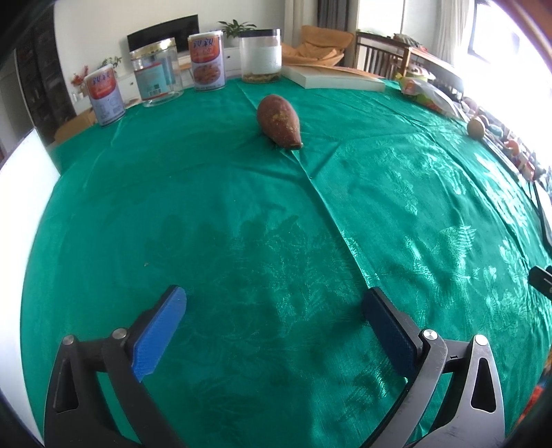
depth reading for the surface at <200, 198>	15.8 cm
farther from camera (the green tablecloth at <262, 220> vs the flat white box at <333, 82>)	The flat white box
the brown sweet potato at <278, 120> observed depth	17.7 cm
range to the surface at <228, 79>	37.8 cm
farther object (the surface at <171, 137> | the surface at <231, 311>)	The surface at <171, 137>
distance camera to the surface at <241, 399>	8.0 cm
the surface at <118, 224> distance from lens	14.3 cm
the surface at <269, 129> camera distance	18.6 cm
